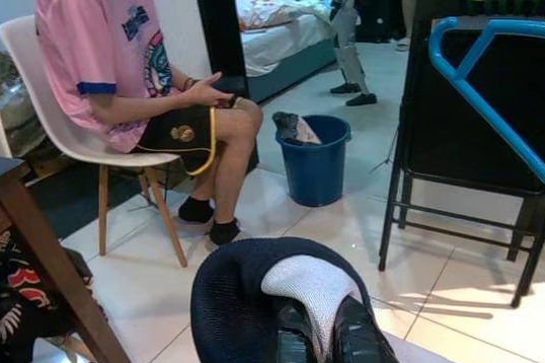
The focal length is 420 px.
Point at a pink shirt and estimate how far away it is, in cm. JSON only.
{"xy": [103, 46], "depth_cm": 97.0}
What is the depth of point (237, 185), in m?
1.23
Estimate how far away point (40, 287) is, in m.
0.66
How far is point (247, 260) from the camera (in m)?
0.11
